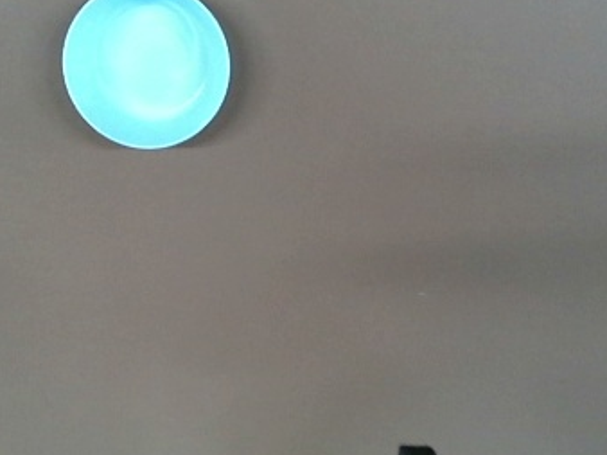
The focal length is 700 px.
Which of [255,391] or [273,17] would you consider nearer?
[273,17]

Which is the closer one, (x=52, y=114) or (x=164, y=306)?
(x=52, y=114)

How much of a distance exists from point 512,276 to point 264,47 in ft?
0.955

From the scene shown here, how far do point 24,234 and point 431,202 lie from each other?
34.2 centimetres

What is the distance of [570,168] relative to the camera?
1.946 ft

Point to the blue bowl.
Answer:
(144, 65)

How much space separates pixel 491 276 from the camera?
620 mm

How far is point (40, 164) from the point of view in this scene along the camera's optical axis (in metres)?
0.547

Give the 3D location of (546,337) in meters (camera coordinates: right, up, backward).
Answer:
(0.217, -0.098, -0.646)

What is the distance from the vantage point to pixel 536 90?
568 mm

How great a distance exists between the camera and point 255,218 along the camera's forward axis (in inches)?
22.87

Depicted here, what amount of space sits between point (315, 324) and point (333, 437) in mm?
120

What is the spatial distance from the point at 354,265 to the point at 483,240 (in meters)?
0.112

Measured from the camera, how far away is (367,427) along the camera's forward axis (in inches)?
25.99

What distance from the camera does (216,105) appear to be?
0.513 meters

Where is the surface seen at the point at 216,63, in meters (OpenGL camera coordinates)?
(-0.066, 0.123, -0.518)

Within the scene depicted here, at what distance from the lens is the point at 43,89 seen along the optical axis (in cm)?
52.8

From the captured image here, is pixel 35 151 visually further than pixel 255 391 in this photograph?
No
